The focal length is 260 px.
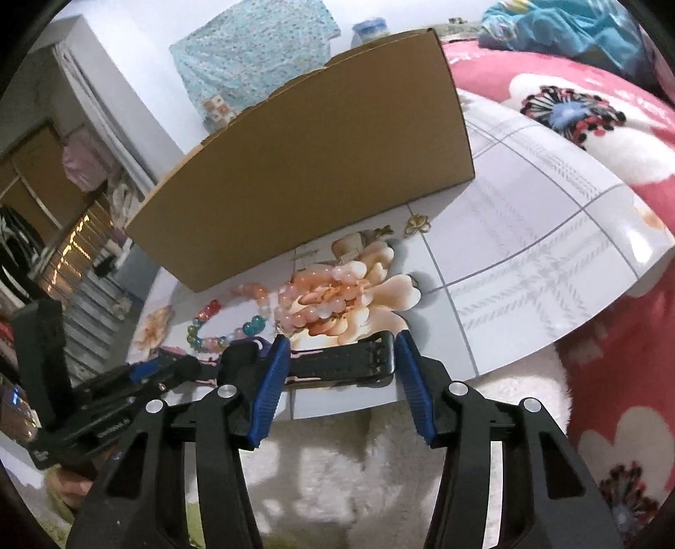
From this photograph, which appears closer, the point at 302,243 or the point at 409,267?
the point at 409,267

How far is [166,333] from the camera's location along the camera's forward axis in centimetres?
25.0

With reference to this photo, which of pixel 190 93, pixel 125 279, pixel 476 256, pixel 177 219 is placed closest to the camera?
pixel 476 256

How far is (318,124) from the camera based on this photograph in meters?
0.138

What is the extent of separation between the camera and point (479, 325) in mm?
115

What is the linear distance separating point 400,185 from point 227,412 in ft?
0.572

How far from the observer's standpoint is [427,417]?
0.221 ft

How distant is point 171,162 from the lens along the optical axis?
1.441 metres

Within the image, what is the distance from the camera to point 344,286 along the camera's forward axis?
16.9 centimetres

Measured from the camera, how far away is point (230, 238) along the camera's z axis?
0.671ft

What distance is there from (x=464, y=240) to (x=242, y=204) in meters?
0.157

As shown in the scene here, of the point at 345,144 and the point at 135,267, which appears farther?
the point at 135,267

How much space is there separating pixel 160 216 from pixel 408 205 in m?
0.205

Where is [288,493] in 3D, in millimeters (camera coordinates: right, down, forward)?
(-43, 160, 140)

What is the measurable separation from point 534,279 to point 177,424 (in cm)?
16.4

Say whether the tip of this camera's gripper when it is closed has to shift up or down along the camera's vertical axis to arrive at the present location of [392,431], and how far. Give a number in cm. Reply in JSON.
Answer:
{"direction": "down", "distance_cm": 4.7}

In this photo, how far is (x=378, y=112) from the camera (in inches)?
5.28

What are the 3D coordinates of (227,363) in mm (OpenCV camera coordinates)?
(-79, 57, 154)

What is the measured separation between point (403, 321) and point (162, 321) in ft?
0.994

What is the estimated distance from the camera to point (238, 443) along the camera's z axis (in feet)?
0.192

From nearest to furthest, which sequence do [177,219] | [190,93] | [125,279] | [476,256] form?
[476,256], [177,219], [125,279], [190,93]

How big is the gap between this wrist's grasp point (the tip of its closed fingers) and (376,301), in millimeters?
36

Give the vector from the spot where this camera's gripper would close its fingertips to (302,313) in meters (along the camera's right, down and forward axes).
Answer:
(-0.029, -0.013, 0.035)

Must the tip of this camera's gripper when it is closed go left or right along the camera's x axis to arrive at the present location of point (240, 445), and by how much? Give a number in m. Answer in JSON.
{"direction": "left", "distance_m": 0.031}

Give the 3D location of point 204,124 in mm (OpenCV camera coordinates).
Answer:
(-1213, -1309, 1698)

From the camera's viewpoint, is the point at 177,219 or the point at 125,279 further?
the point at 125,279

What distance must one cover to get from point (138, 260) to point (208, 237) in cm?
151.5
